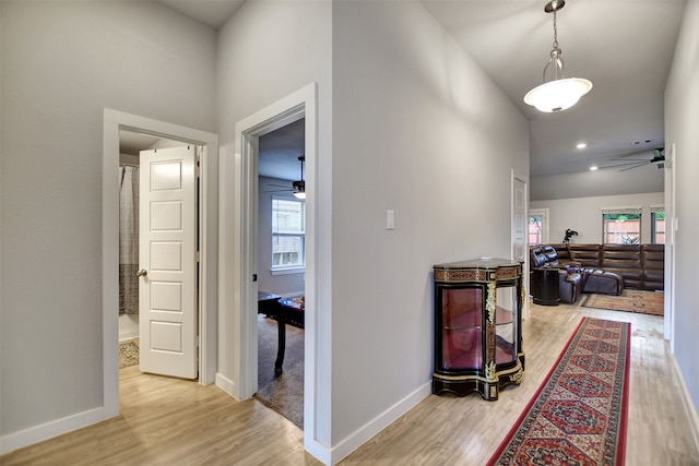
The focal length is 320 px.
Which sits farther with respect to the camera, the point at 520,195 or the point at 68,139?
the point at 520,195

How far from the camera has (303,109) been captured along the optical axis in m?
1.96

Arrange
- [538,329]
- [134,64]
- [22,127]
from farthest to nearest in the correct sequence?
[538,329]
[134,64]
[22,127]

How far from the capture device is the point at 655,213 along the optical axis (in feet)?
25.4

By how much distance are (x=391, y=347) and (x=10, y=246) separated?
2.39 metres

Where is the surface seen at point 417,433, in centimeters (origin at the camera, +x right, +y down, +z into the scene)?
(43, 126, 198)

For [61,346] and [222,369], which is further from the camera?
[222,369]

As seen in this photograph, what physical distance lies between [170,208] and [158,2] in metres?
1.60

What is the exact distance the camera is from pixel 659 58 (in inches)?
126

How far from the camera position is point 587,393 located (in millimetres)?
2477

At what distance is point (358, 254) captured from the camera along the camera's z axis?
190cm

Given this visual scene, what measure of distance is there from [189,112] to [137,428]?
91.2 inches

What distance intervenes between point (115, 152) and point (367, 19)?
1925 millimetres

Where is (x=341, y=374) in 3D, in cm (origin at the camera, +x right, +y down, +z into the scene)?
(-5, 80, 178)

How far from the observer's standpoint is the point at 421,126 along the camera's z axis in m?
2.45

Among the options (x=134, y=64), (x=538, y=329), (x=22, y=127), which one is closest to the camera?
(x=22, y=127)

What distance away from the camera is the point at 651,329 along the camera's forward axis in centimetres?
418

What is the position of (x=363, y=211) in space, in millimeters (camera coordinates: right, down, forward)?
(84, -134, 1936)

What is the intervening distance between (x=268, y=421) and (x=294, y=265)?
5.11m

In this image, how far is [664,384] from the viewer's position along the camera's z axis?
8.55ft

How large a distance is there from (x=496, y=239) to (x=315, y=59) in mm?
2935

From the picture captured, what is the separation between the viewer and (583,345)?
355 cm
